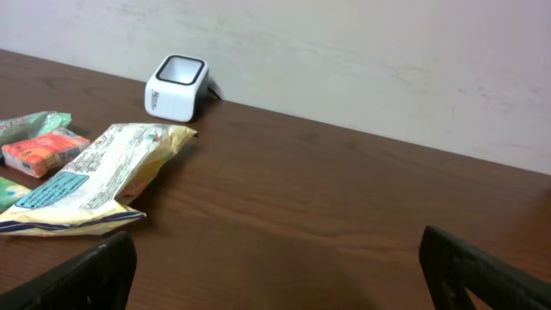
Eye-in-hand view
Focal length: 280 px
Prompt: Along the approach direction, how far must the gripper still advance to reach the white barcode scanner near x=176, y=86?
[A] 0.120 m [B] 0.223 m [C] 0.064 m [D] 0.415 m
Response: D

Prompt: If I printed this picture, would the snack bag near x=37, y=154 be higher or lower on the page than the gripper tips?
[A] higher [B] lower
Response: A

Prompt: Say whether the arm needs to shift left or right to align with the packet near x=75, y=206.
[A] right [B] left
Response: B

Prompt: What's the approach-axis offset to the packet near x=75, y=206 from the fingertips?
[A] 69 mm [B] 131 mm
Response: B

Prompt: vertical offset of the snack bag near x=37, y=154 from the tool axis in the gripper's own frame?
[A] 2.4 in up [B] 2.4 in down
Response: B

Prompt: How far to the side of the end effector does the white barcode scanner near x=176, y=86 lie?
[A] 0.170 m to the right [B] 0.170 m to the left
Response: B

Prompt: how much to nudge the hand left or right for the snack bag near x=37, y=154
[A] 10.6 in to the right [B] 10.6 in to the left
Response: B

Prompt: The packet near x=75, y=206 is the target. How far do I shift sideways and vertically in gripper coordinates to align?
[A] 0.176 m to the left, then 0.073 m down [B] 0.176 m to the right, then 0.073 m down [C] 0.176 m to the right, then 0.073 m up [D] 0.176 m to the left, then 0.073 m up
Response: A

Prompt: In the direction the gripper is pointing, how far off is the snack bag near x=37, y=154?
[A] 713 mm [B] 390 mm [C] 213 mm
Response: C

